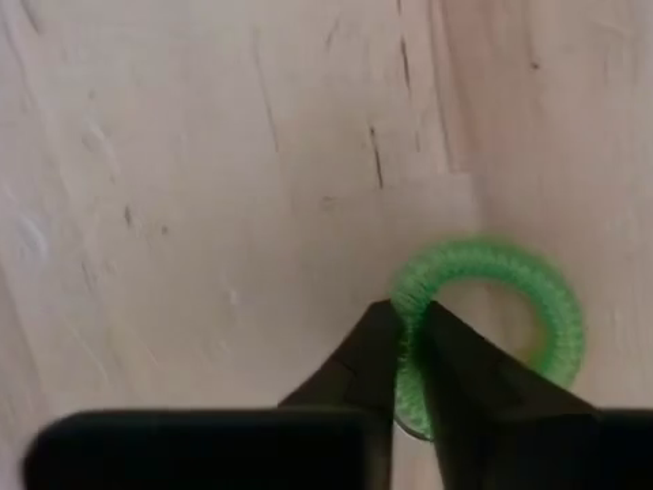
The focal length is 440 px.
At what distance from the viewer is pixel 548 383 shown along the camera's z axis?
6.3 centimetres

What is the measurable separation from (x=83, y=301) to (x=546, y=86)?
0.113m

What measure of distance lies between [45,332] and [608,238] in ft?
0.432

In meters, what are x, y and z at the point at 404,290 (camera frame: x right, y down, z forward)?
(0.018, 0.010, 0.099)

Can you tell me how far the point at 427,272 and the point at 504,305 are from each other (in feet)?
0.066

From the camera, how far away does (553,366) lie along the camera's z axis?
10.0 cm

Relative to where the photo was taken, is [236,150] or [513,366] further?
[236,150]

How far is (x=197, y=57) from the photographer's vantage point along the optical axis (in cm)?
9.3

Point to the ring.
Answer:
(406, 291)

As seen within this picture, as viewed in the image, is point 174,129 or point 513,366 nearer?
point 513,366

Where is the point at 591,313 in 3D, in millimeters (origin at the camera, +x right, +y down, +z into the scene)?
(63, 16, 99)

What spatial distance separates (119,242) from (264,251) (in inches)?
1.26

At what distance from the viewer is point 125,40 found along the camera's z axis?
0.307 feet

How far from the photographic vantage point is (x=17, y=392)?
0.361 ft

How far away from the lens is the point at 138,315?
0.105m

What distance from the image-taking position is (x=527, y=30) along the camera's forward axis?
0.088 m

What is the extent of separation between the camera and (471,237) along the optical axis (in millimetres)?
97

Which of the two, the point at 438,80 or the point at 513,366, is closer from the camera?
the point at 513,366
